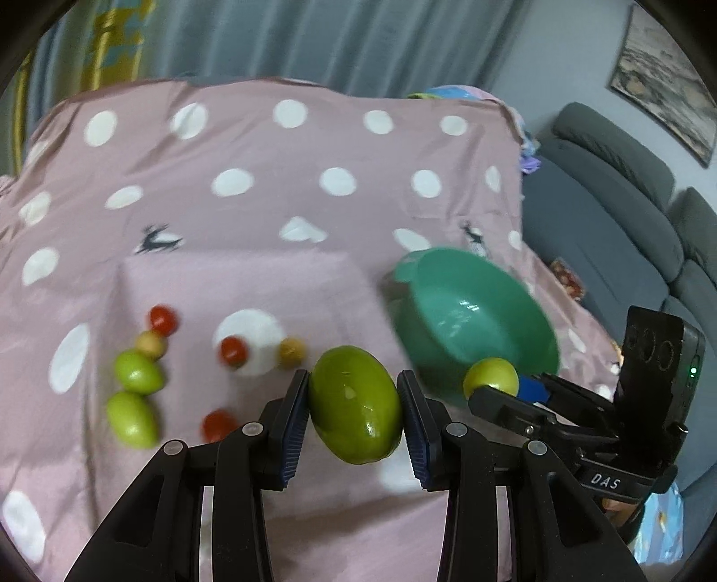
From the viewpoint, point <487, 276> is farther than point <371, 443> by approximately 260 millimetres.
distance from point <239, 435> to point <510, 130> is roughly 818 millimetres
The camera depth at point <447, 427> is 75 millimetres.
From point <371, 443> to point <214, 320> it is 216 millimetres.
Point <510, 130> is at a depth of 538 millimetres.
In camera coordinates, point <239, 435> has a depth of 72 millimetres.
Point <214, 320> sits 245 millimetres from the camera.
